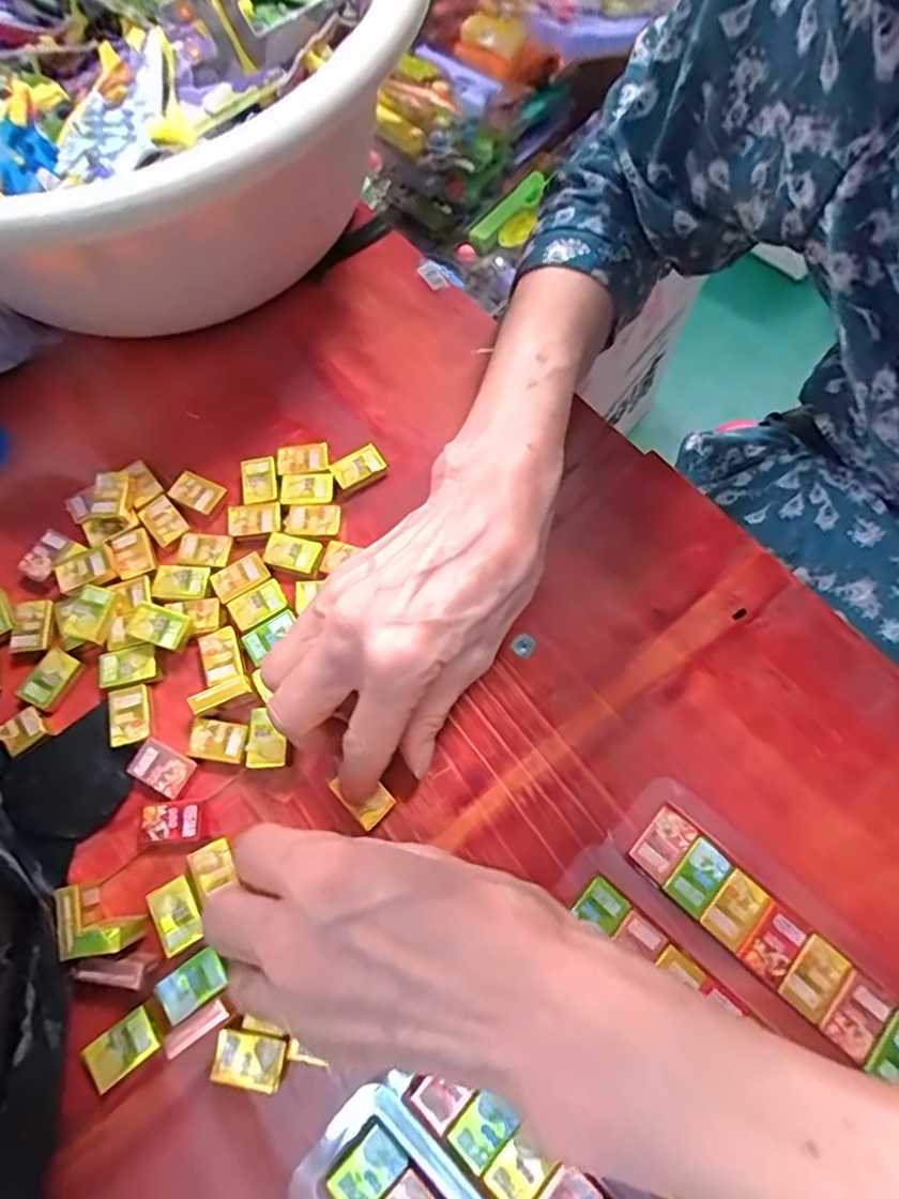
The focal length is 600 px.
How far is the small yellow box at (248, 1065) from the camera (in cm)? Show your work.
Edge pixels: (214, 1054), (284, 1068)
Real size ≈ 2.6 cm
Size in pixels = √((284 - 214)² + (1068 - 1054)²) = 71 px
Depth = focal length · real size / size in pixels = 600 · 2.6 / 71 = 22.0 cm
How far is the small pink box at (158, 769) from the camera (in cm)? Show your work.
Edge pixels: (136, 753), (186, 784)
Real size ≈ 2.5 cm
Size in pixels = √((186 - 136)² + (784 - 753)²) = 59 px
Depth = focal length · real size / size in pixels = 600 · 2.5 / 59 = 25.4 cm
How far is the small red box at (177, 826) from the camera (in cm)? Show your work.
Edge pixels: (140, 825), (204, 821)
Real size ≈ 2.6 cm
Size in pixels = √((204 - 140)² + (825 - 821)²) = 64 px
Depth = focal length · real size / size in pixels = 600 · 2.6 / 64 = 24.4 cm
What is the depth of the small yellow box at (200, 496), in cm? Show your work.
Edge pixels: (173, 483), (219, 504)
Real size ≈ 2.6 cm
Size in pixels = √((219 - 173)² + (504 - 483)²) = 51 px
Depth = focal length · real size / size in pixels = 600 · 2.6 / 51 = 30.6 cm
